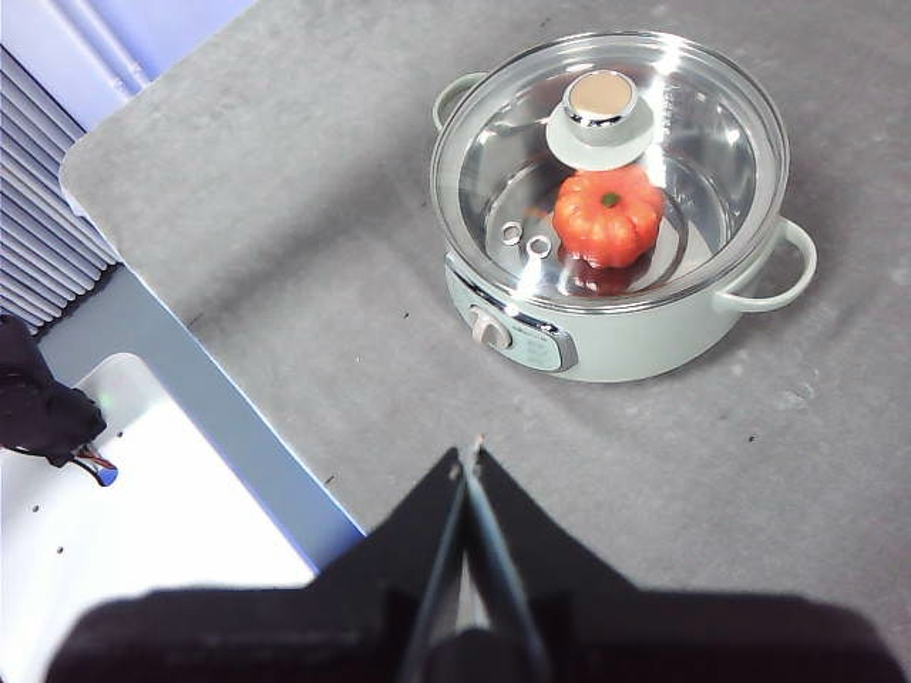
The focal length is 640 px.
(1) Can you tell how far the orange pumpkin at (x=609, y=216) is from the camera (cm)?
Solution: 46.6
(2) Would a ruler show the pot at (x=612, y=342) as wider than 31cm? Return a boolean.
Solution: False
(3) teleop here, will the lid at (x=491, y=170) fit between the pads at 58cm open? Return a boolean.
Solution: True
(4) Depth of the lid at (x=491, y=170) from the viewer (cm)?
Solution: 53.0
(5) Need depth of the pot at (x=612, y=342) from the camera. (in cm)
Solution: 42.6
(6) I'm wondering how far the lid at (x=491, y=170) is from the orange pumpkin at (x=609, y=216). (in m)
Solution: 0.117
